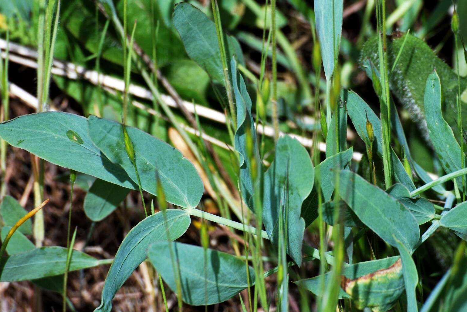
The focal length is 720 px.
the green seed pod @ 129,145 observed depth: 224 millimeters.
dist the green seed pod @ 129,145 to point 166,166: 18 millimeters.
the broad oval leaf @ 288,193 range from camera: 220 millimeters.
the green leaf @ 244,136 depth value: 230 millimeters.
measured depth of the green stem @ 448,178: 226 millimeters.
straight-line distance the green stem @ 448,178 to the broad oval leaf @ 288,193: 51 millimeters.
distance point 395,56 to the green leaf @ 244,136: 93 millimeters.
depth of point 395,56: 296 millimeters.
